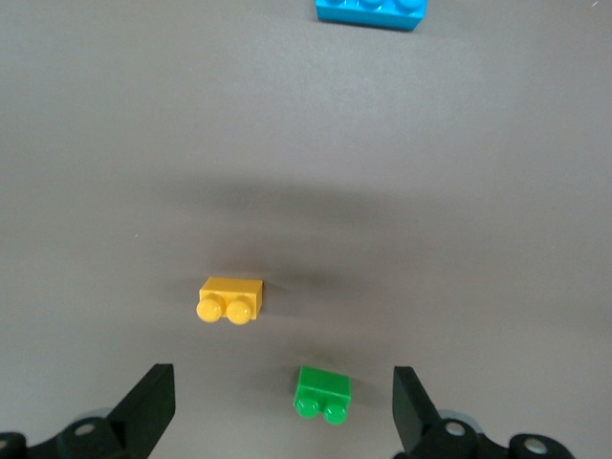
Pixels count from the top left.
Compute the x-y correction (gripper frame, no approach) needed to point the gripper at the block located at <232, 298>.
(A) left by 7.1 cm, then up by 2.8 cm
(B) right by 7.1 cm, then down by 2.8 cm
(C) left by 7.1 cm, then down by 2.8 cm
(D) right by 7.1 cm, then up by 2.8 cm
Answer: C
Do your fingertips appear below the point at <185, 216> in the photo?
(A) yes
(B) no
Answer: A
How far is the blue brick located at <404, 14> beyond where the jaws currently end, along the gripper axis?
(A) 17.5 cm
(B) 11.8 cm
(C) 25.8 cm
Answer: A
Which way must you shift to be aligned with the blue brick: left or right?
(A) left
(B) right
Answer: B
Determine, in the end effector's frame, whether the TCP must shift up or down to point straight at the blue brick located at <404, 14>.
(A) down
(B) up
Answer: B
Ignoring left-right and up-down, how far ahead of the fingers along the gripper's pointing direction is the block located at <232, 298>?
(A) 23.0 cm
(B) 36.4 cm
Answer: A
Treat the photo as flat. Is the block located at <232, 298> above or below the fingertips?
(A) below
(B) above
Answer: B
